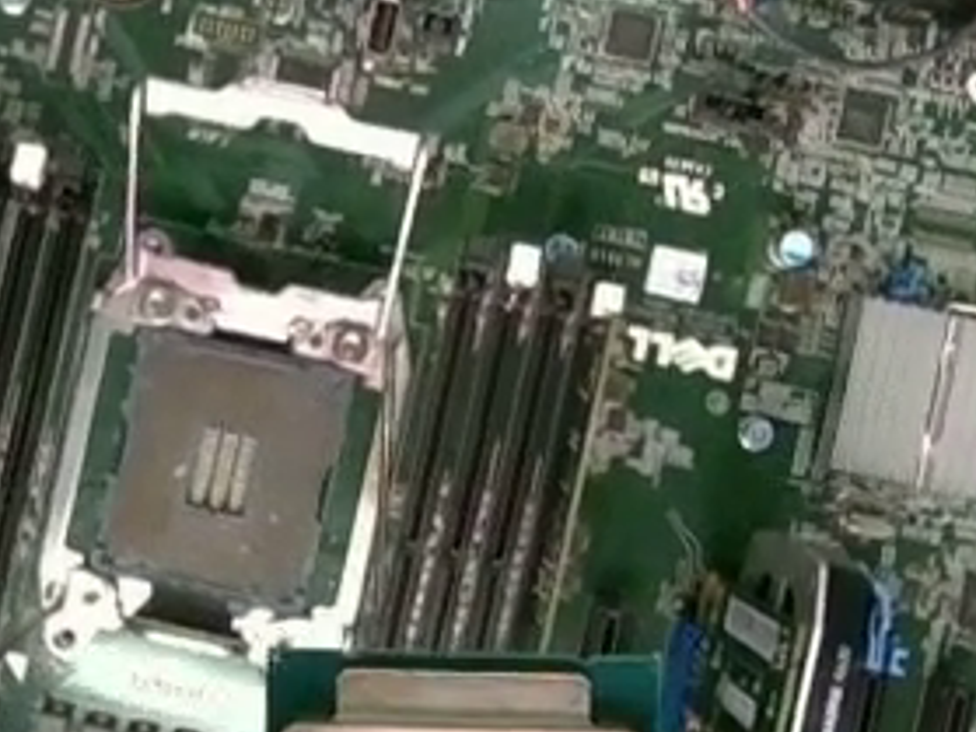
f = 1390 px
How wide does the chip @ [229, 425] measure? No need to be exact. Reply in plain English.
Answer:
The chip @ [229, 425] is roughly 5cm across.
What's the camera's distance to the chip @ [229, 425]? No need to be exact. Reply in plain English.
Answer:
The camera sees the chip @ [229, 425] at a depth of 32cm.
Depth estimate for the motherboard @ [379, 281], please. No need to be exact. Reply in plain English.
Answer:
In this image, the depth of the motherboard @ [379, 281] is roughly 33cm.
